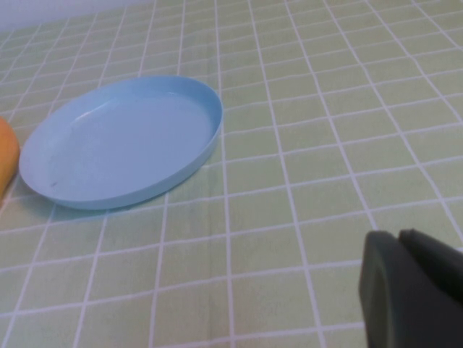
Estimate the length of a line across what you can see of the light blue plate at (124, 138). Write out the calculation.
Actual size ≈ 18.0 cm
Edge pixels: (22, 177), (222, 110)
Apparent size = √((222 - 22)² + (177 - 110)²) = 211 px
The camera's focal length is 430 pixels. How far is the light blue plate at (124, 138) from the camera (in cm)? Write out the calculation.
Distance from the camera = focal length × actual size / apparent size = 430 × 18.0 / 211 = 36.7 cm
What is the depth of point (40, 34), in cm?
64.5
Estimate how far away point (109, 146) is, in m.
0.400
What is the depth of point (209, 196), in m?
0.333
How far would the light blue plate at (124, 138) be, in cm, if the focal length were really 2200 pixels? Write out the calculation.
Distance from the camera = focal length × actual size / apparent size = 2200 × 18.0 / 211 = 187.7 cm
